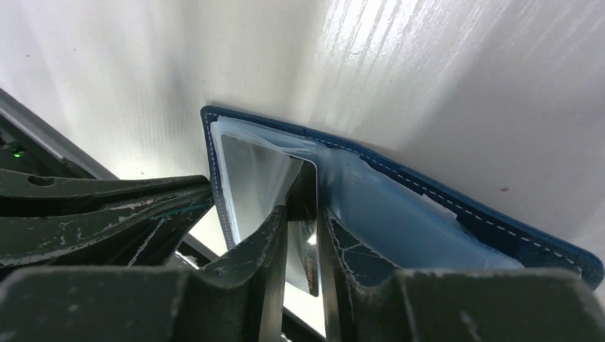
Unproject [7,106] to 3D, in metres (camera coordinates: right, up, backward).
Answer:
(-0.296, 0.064, -0.326)

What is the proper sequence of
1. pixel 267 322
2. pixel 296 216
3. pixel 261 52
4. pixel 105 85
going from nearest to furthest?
1. pixel 267 322
2. pixel 261 52
3. pixel 296 216
4. pixel 105 85

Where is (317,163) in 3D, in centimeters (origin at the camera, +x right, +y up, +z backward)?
(0.6, 0.3, -13.2)

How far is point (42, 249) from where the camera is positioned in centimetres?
11.1

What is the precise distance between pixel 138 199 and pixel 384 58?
4.99 inches

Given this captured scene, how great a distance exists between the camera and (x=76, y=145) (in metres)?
0.288

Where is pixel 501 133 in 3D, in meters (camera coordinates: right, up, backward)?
(0.059, 0.011, -0.095)

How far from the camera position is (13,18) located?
22.1cm

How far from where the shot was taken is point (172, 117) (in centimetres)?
18.2

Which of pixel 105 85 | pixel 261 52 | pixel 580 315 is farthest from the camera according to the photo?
pixel 105 85

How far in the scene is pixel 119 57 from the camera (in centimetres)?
17.8

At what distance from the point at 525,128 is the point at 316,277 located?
11.4 cm

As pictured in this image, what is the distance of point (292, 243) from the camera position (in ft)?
0.522

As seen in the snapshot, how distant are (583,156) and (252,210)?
0.132m

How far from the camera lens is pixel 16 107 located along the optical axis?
0.316 meters

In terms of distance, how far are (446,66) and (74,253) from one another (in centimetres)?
15.4

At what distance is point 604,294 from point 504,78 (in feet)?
0.263

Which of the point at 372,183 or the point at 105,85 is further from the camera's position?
the point at 105,85

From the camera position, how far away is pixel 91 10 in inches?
6.69

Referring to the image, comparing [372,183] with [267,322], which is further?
[372,183]

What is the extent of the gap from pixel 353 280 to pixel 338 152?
68 mm

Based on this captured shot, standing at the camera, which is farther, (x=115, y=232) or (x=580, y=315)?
(x=115, y=232)

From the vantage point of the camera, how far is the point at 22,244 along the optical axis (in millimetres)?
108
